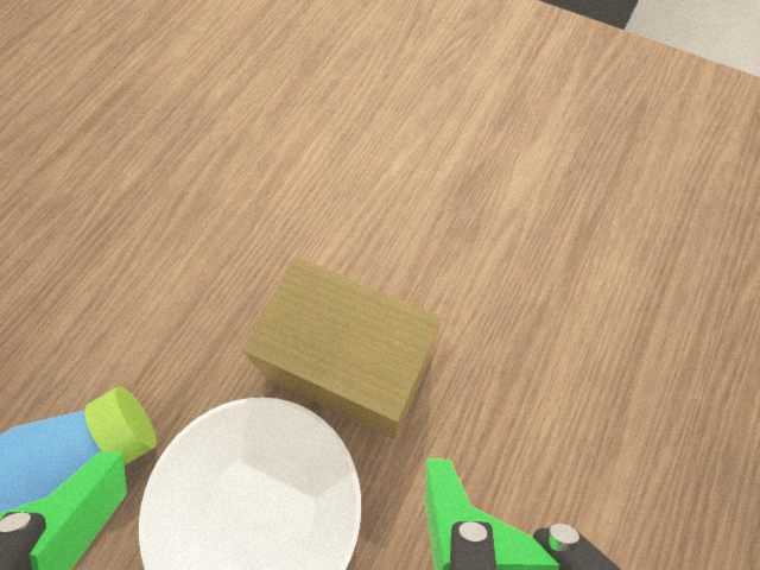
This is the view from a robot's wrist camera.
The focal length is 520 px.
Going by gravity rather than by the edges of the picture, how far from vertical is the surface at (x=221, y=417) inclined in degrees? 44 degrees
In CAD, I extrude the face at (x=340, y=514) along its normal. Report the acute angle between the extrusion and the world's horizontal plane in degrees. 45 degrees
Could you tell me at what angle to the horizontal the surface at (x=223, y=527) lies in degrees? 0 degrees
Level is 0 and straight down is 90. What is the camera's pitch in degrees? 66 degrees
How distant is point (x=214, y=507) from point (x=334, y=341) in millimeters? 90mm
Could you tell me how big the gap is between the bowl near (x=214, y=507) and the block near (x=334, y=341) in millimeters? 7mm
